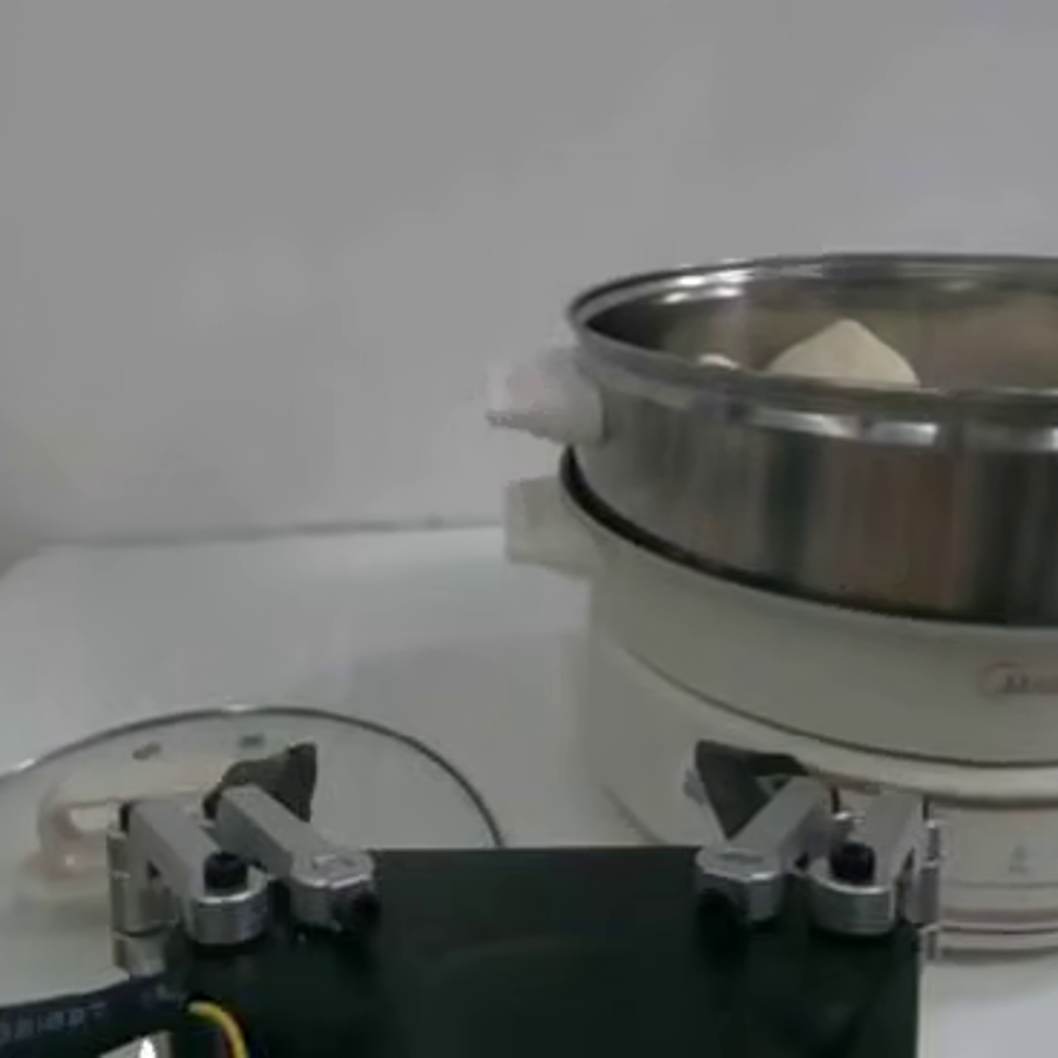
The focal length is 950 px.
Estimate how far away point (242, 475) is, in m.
0.730
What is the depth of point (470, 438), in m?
0.724
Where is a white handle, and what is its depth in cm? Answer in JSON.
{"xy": [544, 398], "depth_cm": 37.6}
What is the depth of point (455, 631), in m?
0.599
